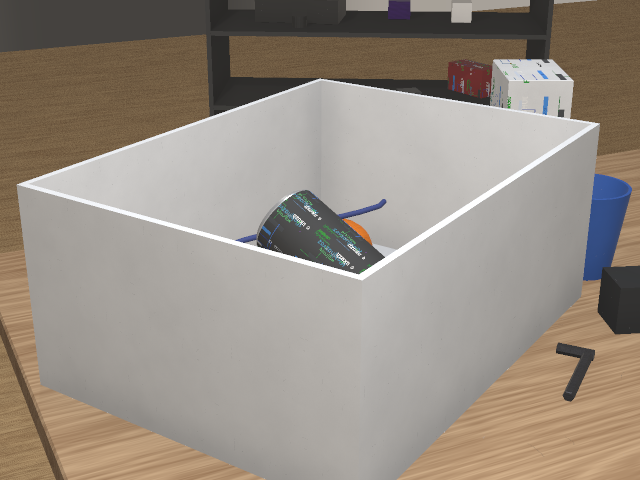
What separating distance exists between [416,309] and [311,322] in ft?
0.26

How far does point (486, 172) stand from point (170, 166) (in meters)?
0.30

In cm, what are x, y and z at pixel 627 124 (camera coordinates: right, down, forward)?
(118.7, -44.6, 392.2)

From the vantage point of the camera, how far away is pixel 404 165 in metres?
1.02

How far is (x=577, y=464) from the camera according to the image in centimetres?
71.5

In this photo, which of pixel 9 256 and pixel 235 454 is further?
pixel 9 256

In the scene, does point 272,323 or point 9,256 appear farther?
point 9,256

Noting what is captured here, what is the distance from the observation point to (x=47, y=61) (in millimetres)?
4929

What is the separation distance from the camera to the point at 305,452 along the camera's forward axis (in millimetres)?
668

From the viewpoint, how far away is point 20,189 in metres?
0.75

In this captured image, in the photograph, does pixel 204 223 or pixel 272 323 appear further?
pixel 204 223

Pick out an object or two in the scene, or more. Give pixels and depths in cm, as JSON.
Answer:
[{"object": "hex key", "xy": [579, 369], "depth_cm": 82.2}]

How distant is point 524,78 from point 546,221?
23.5 cm

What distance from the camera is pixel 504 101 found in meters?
1.04

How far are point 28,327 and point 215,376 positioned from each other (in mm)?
285

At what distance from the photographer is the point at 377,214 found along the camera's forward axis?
1.06 metres

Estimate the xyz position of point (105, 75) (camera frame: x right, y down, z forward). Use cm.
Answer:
(-98.4, -75.5, 466.2)

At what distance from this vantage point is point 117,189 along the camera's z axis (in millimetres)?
832
